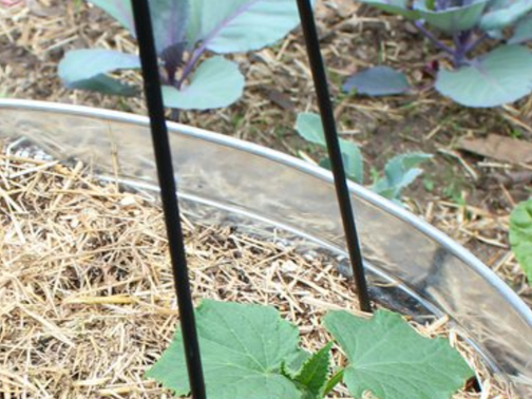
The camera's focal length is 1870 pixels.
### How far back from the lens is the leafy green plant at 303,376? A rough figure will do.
Approx. 107 cm

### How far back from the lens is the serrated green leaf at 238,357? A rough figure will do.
Approx. 106 cm

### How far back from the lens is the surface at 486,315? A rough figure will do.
Approx. 115 cm

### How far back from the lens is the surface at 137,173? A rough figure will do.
Approx. 126 cm

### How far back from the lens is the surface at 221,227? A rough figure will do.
Approx. 124 cm

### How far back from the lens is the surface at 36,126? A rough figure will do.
Approx. 126 cm

